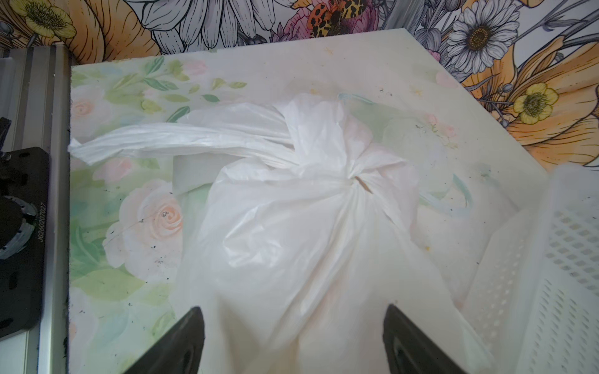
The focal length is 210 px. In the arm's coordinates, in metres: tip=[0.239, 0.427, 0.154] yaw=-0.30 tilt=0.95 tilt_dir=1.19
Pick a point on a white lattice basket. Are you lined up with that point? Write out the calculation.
White lattice basket: pixel (531, 304)
Where the gripper would land, going straight down: (275, 316)
Error right in the picture ≈ 0.179 m
Error up in the picture ≈ 0.005 m
Picture right, in the arm's axes = (cos(yaw), sin(yaw)) = (cos(-0.30), sin(-0.30)) = (0.955, -0.296)
Picture up, in the arm's axes = (-sin(yaw), cos(yaw)) = (0.296, 0.955)
Move = error right × picture right + error up × picture up = 0.179 × (0.955, -0.296) + 0.005 × (0.296, 0.955) = (0.172, -0.048) m
New position = tip + move = (0.239, 0.427) + (0.172, -0.048) = (0.411, 0.379) m
Distance to move = √(0.172² + (-0.048)²) = 0.179 m
Lined up (within 0.02 m)? 0.179 ≥ 0.02, so no
